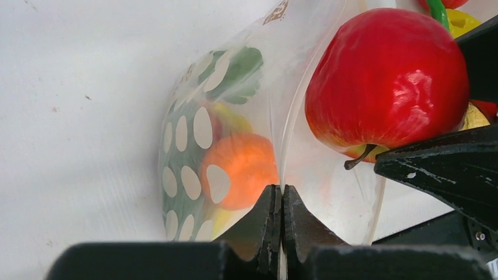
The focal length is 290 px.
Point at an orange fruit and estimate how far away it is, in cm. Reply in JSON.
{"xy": [233, 156], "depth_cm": 18.2}
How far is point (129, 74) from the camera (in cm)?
34.6
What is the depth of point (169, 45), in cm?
35.9
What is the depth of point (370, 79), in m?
0.124
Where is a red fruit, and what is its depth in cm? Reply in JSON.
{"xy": [386, 101], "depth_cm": 12.1}
